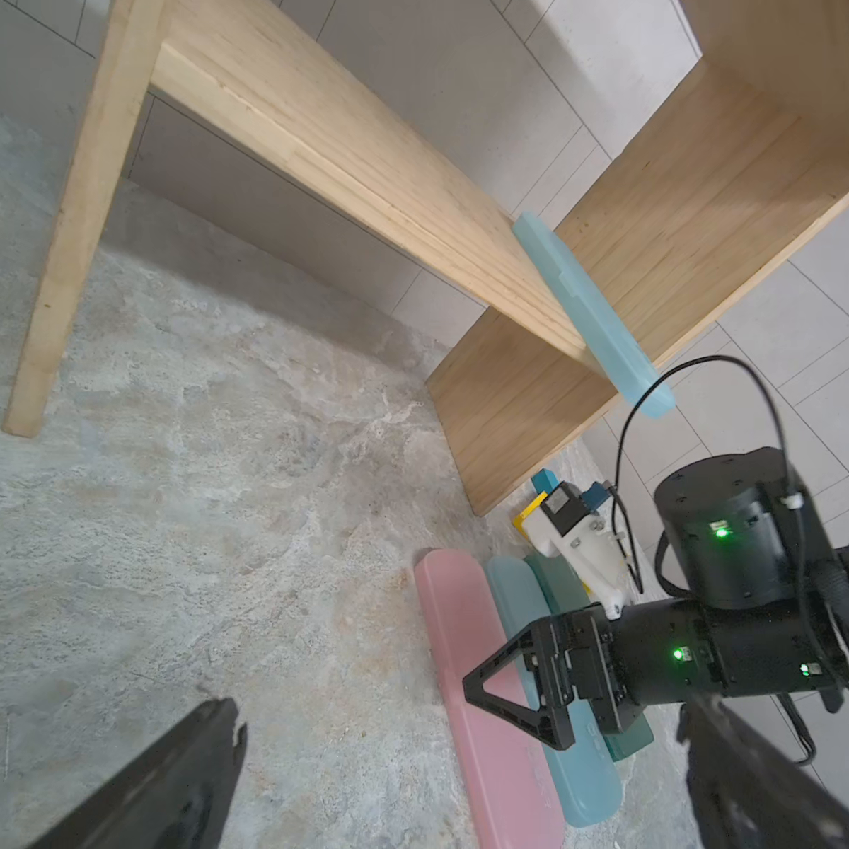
The lateral correction needed for the pink pencil case located at column 508, row 782 is to the right.
Seen from the hand camera, aiming at the pink pencil case located at column 508, row 782 calls for a shift down.
Measured along the approach axis, the fingertips are short of the pink pencil case located at column 508, row 782 by fourteen centimetres.
